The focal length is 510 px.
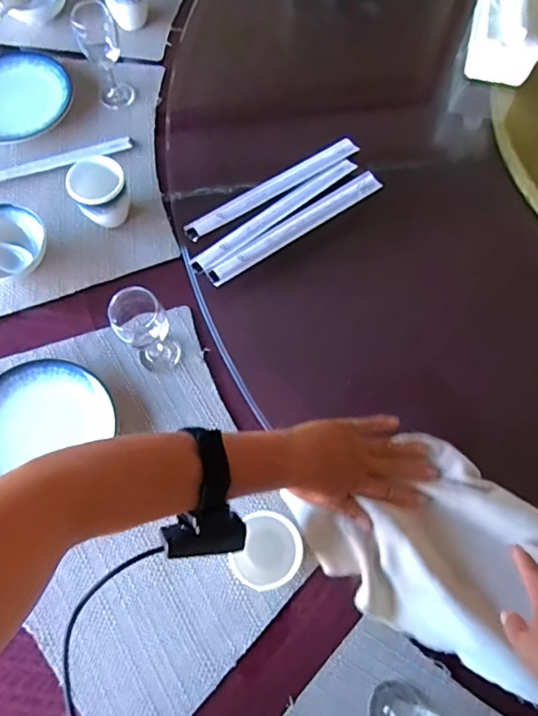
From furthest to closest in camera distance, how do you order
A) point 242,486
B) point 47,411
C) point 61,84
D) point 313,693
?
point 61,84, point 47,411, point 313,693, point 242,486

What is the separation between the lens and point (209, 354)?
642 millimetres

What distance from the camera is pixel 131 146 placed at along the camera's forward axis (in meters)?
0.765

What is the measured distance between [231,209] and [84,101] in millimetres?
333

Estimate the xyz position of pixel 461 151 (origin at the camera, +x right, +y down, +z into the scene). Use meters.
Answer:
(0.324, -0.346, 0.850)

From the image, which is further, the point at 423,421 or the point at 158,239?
the point at 423,421

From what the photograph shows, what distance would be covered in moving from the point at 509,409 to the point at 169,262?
1.885 ft

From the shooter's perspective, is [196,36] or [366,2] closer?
[196,36]

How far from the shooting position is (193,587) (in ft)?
1.817

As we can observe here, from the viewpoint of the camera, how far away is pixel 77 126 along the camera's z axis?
78.9 centimetres

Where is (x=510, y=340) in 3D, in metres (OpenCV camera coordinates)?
(0.394, -0.029, 0.826)

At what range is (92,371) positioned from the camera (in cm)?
64.6

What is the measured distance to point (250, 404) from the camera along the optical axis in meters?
0.625

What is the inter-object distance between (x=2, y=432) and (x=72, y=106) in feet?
1.671

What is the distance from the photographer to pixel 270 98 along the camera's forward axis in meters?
0.898

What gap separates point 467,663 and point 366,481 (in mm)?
215

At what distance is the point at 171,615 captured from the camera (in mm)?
546

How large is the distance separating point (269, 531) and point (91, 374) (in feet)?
0.928

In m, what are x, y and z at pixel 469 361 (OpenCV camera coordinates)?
(0.342, 0.007, 0.864)

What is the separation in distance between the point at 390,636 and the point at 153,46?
96.9 cm

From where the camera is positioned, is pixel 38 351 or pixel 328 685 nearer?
pixel 328 685

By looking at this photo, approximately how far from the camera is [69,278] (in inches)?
26.76

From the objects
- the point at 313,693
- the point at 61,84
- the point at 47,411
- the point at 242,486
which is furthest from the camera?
the point at 61,84
